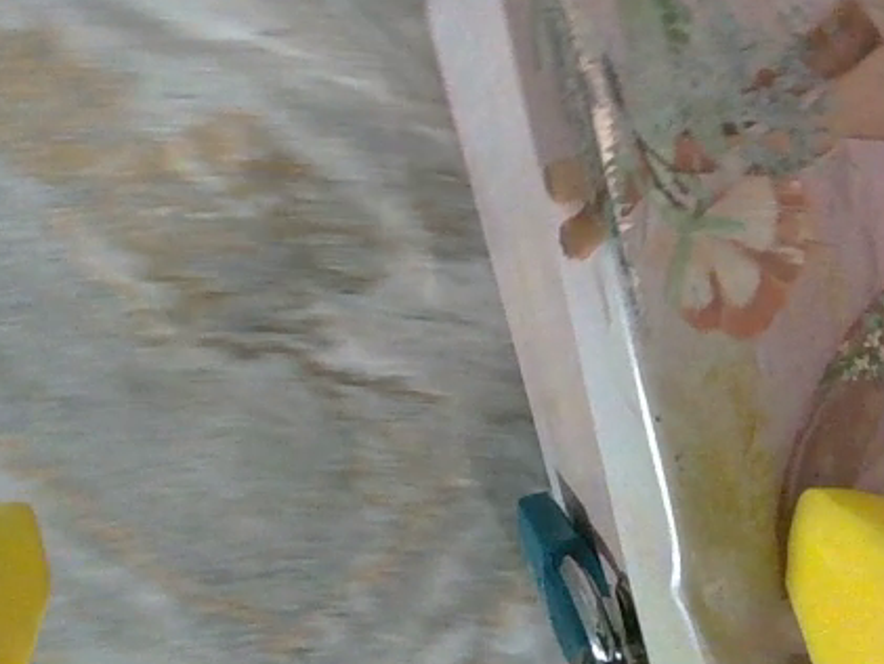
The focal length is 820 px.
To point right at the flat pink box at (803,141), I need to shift two inches to the right and two inches up.
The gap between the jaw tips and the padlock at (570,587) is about two inches.
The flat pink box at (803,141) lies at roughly four inches from the camera.
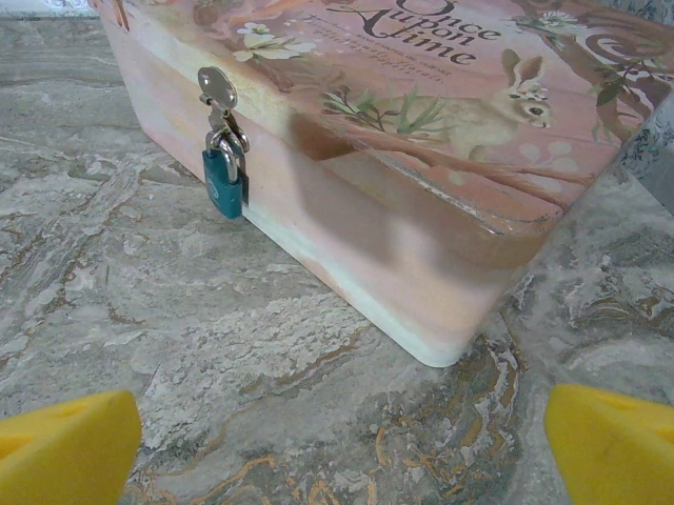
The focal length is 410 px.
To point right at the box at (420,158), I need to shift one inch to the right and two inches up.
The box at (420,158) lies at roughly five inches from the camera.
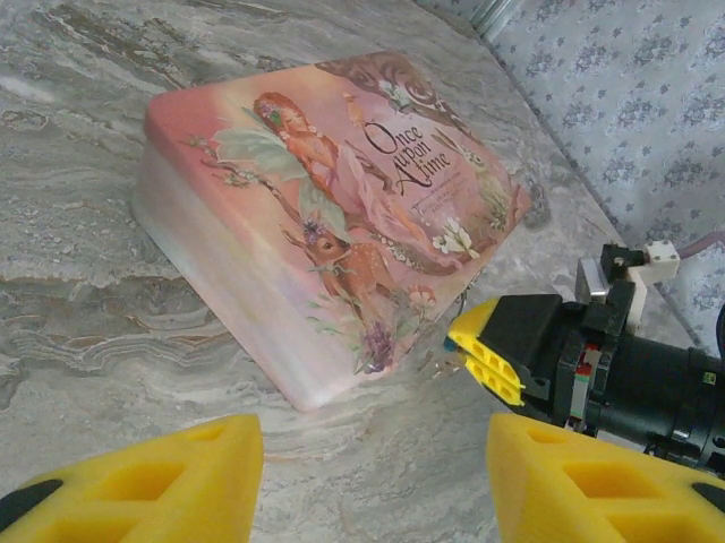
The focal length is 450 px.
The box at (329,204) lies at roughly ten inches from the camera.
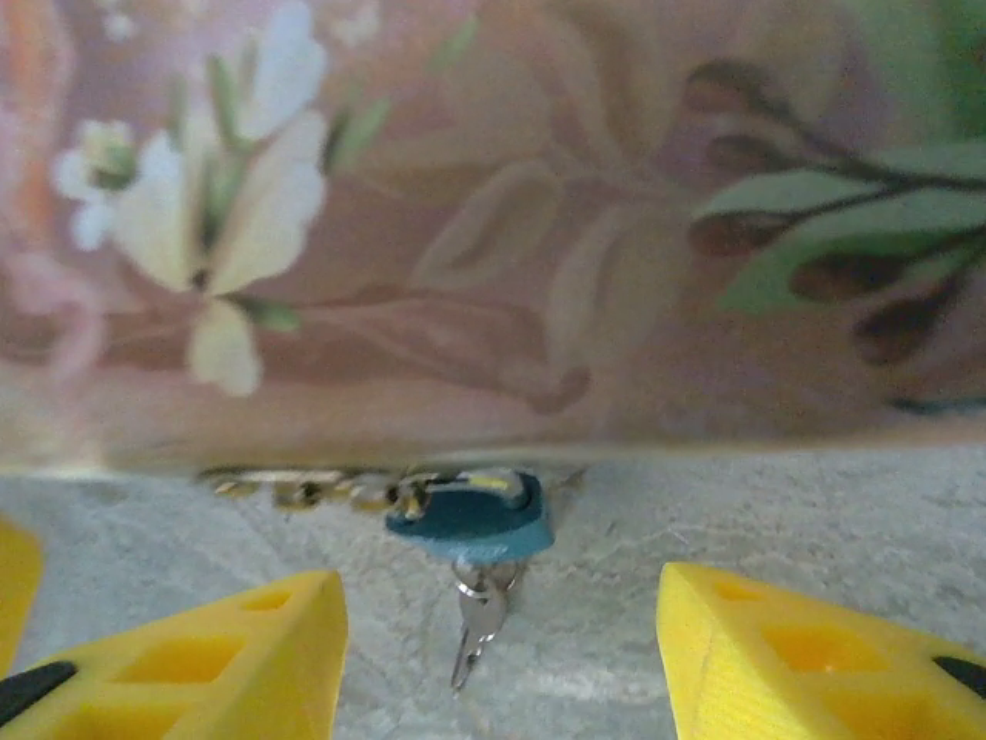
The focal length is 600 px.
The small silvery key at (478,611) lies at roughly five inches from the camera.
